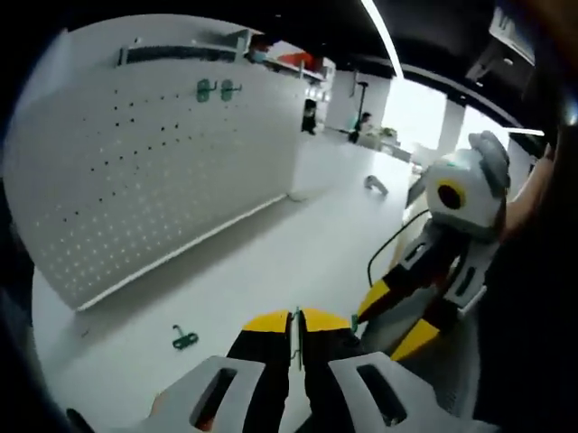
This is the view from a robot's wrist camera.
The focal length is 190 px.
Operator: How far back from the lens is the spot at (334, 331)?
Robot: 74 millimetres
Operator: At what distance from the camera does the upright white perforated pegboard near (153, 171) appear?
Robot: 249 millimetres
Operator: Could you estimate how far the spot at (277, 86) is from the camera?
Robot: 373 millimetres
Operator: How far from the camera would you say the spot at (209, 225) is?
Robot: 413 millimetres
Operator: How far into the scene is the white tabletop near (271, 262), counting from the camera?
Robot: 387 millimetres
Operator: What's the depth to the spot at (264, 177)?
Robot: 500 millimetres
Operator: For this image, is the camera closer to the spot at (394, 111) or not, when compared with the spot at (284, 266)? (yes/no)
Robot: no
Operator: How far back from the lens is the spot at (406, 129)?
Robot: 3995 millimetres
